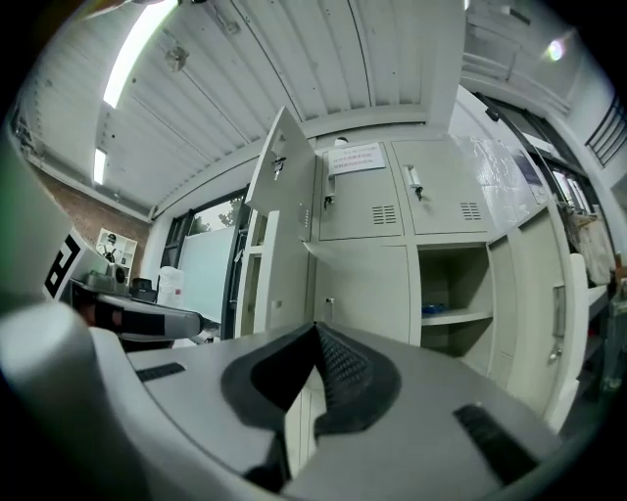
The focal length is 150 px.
Query: How far is the spot at pixel (301, 208) from me, looking through this camera, in inches?
Result: 18.1 inches, roughly.
Query: What's the camera depth reading for the spot at pixel (234, 146), in inches?
Result: The camera is 61.7 inches from the spot at pixel (234, 146).
Query: Range to the spot at pixel (253, 223), in inches?
Result: 24.0 inches.
Query: In the actual world, the spot at pixel (316, 168) is how far from the spot at pixel (291, 336), in inches?
Result: I'd say 24.9 inches.
